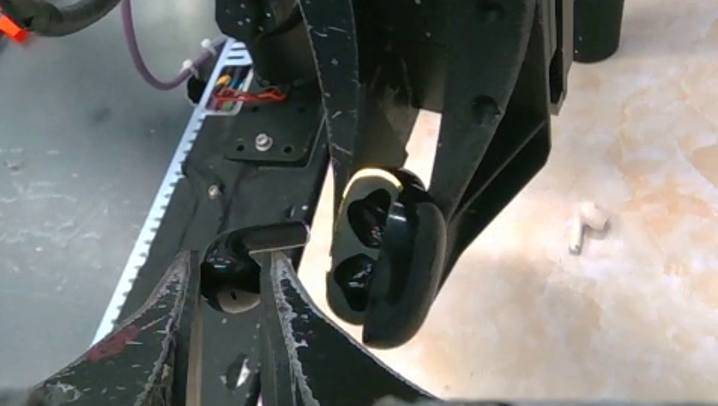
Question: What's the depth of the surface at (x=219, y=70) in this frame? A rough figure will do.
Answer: That's 57 centimetres.

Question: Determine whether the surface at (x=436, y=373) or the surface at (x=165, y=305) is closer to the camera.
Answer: the surface at (x=165, y=305)

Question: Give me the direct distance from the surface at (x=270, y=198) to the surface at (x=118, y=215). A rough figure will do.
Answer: I get 13 centimetres.

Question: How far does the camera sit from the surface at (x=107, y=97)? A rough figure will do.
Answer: Estimated at 59 centimetres.

